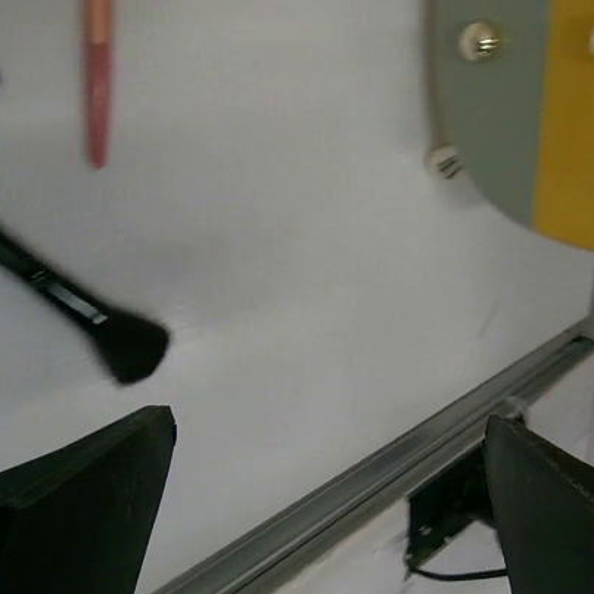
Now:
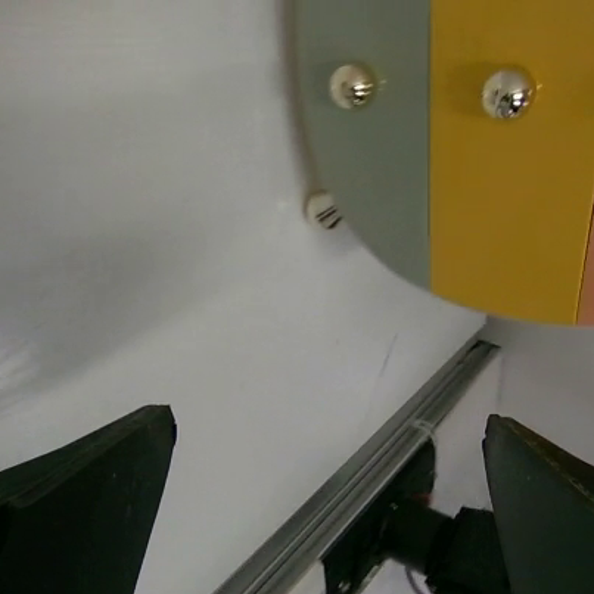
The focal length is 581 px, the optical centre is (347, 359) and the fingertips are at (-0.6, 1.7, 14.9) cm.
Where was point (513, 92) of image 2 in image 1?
out of view
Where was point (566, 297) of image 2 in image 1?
out of view
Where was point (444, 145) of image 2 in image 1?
[555, 89]
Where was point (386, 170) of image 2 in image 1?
[504, 116]
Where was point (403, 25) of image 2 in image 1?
out of view
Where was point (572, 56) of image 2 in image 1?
out of view
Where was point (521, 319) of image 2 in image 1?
out of view
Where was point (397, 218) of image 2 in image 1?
[509, 161]
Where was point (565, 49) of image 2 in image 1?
out of view
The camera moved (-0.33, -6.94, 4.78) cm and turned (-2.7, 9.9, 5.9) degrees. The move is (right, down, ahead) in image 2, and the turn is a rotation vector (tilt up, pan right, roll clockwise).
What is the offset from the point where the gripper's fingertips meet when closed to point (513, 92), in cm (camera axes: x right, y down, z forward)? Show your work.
Same point in image 1: out of view, so can't triangulate
Depth ≈ 23.5 cm
Right of the camera = (x − centre x) × depth / focal length = (513 − 347) × 23.5 / 581 = 6.7 cm
Down from the camera = (y − centre y) × depth / focal length = (92 − 359) × 23.5 / 581 = -10.8 cm
Offset = (right, down, depth) − fingertips = (6.7, -10.8, 23.5) − (-0.6, 1.7, 14.9) = (7.3, -12.5, 8.6) cm
Between the fingers? no
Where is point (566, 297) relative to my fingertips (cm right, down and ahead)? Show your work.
Same point in image 1: out of view, so can't triangulate
Depth ≈ 27.7 cm
Right of the camera = (x − centre x) × depth / focal length = (566 − 347) × 27.7 / 581 = 10.4 cm
Down from the camera = (y − centre y) × depth / focal length = (297 − 359) × 27.7 / 581 = -3.0 cm
Offset = (right, down, depth) − fingertips = (10.4, -3.0, 27.7) − (-0.6, 1.7, 14.9) = (11.0, -4.7, 12.8) cm
Between the fingers? no
